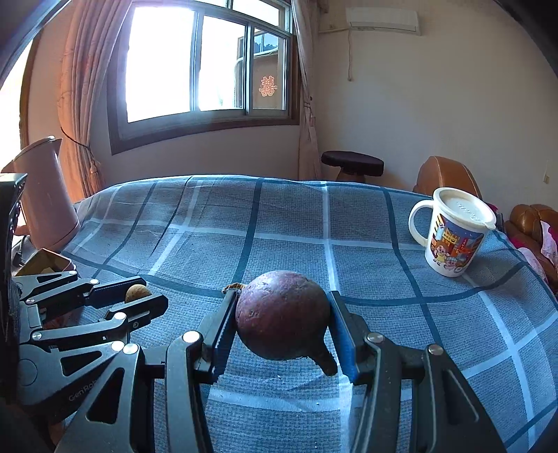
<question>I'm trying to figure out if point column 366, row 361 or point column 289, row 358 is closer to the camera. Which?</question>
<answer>Point column 366, row 361.</answer>
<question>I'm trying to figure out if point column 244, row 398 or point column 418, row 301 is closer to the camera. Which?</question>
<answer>Point column 244, row 398.</answer>
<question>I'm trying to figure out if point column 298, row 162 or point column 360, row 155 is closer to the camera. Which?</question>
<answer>Point column 360, row 155.</answer>
